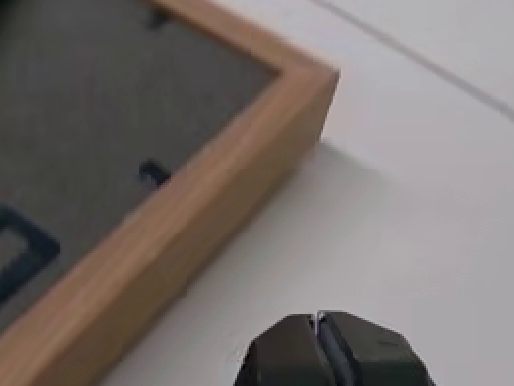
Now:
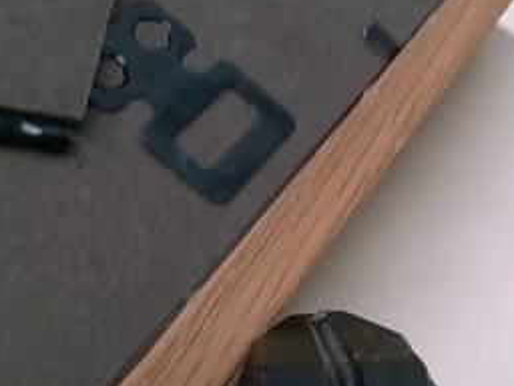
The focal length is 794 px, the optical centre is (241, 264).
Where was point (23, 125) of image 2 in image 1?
moved
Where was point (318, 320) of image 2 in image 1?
on the gripper
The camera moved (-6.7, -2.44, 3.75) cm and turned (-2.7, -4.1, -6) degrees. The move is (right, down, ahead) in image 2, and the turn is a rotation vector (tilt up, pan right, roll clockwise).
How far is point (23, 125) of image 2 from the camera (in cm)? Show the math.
Same point in image 1: it moved, so can't triangulate
Estimated depth ≈ 10.1 cm
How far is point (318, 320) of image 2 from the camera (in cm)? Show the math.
Same point in image 1: it moves with the camera, so can't triangulate
Estimated depth ≈ 8.3 cm
